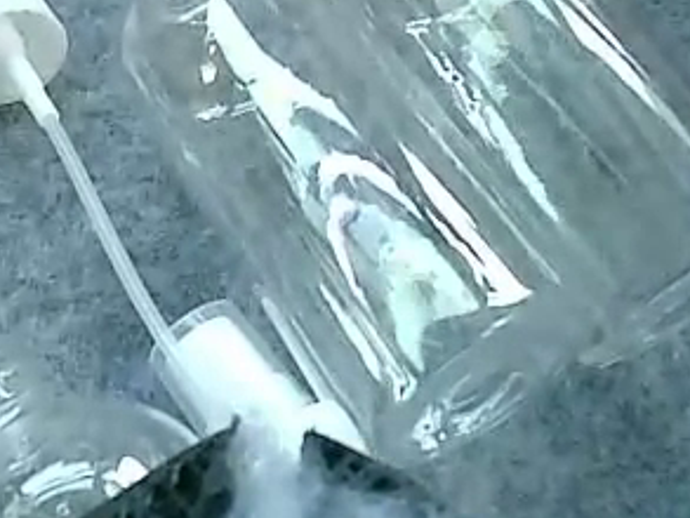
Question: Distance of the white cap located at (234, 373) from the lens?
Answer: About 17.2 cm.

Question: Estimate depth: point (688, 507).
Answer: About 17.8 cm.

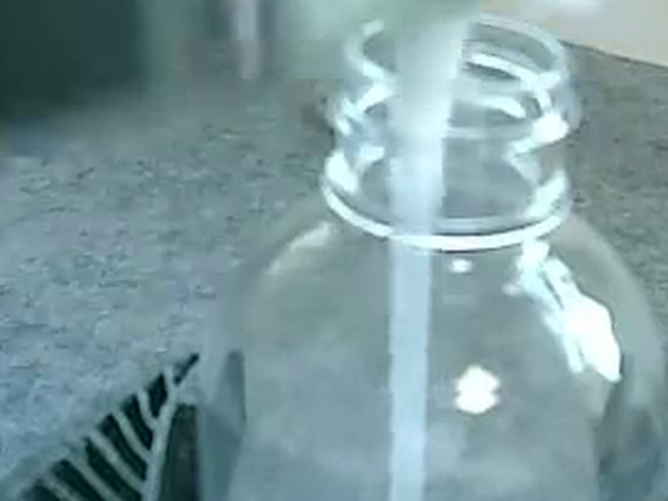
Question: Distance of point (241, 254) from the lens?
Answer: About 35.2 cm.

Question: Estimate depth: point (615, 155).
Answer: About 40.3 cm.

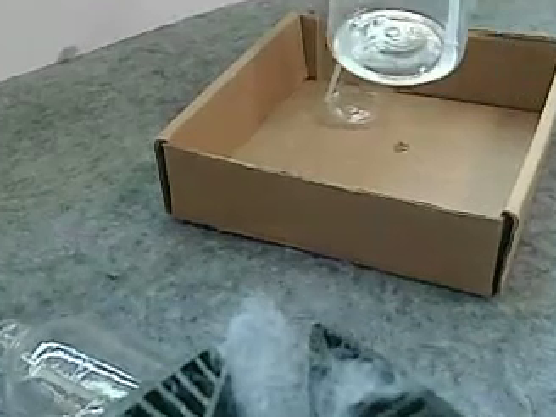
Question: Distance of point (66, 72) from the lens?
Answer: About 47.5 cm.

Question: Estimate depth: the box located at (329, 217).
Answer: About 30.8 cm.

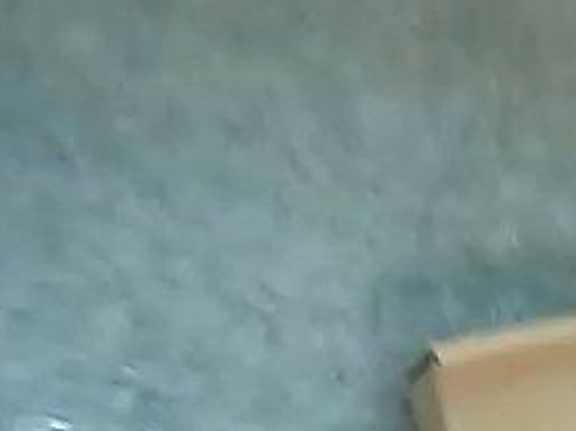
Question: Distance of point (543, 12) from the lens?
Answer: About 35.7 cm.

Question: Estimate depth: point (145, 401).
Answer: About 30.7 cm.

